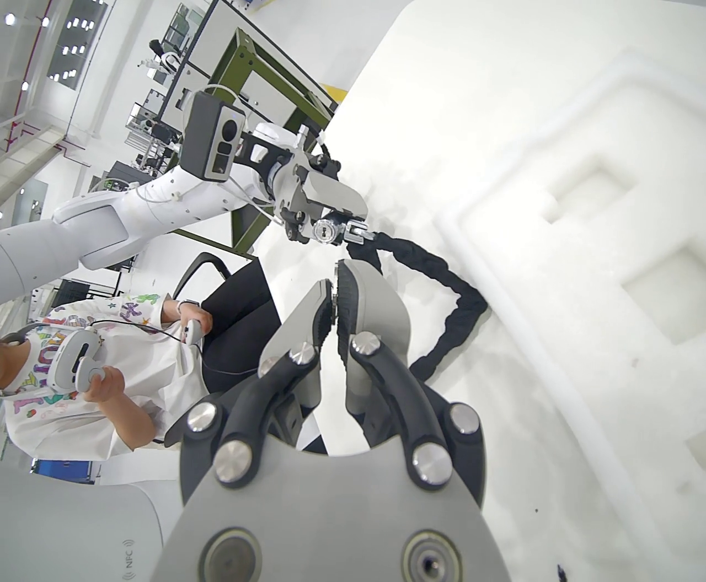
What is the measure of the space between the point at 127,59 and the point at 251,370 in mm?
6217

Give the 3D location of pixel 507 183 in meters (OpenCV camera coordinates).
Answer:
(0.147, -0.087, 0.225)

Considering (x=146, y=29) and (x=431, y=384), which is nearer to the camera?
(x=431, y=384)

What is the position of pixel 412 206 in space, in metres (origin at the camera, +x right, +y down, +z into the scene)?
(0.091, -0.098, 0.343)

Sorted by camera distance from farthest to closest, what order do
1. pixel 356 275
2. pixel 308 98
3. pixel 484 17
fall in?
pixel 308 98
pixel 484 17
pixel 356 275

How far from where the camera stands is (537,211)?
207mm

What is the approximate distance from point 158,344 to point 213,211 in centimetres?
50.2

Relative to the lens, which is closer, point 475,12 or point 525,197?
point 525,197

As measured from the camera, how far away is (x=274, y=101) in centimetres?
163.2

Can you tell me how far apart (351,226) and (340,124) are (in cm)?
39.9

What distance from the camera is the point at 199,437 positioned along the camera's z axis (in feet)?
0.209

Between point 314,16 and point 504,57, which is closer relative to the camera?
point 504,57

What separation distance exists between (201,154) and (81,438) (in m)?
0.756

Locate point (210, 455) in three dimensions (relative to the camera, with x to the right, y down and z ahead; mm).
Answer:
(-31, 42, 61)

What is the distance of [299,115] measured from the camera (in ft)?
3.660

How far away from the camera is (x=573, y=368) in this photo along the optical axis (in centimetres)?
16.7

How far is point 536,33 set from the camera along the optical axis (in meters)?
0.266

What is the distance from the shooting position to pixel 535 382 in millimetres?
209

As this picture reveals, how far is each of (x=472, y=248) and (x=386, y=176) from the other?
0.683 feet

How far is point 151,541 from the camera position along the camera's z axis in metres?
0.270

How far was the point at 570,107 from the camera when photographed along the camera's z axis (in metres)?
0.194

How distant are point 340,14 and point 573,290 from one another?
10.519ft

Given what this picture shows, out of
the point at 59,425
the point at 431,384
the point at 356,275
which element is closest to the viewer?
the point at 356,275
